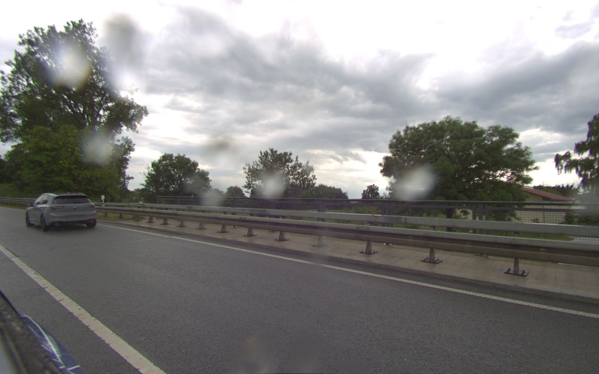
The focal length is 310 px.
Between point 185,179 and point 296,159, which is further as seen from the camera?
point 185,179

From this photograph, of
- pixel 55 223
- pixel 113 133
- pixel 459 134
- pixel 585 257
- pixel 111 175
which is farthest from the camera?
pixel 113 133

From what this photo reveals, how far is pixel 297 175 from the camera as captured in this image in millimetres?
37313

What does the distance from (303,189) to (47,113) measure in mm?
46868

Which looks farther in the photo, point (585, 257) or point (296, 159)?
point (296, 159)

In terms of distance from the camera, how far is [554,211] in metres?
5.57

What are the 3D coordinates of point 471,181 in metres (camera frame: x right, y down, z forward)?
(12.26, -0.29, 21.62)

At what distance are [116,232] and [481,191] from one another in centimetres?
2148

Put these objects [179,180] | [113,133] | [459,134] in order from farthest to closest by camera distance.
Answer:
[113,133], [179,180], [459,134]

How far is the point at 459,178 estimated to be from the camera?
880 inches

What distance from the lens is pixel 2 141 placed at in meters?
49.3

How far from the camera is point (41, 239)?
10.5 m

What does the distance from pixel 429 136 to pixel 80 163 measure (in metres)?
36.5

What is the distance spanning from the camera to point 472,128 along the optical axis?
901 inches

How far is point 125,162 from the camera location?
52770 millimetres

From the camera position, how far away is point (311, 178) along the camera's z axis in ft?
129

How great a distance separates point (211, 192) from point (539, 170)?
46547 mm

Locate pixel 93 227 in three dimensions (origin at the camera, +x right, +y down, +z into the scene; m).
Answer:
(-7.30, 1.48, 11.26)

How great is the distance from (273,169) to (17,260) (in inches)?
1165

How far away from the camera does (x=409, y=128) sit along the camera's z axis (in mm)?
29778

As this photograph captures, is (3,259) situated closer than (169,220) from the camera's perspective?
Yes

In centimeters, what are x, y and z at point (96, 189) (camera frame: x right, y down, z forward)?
(-2253, 44, 3538)

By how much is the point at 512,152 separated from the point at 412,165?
6.91 meters
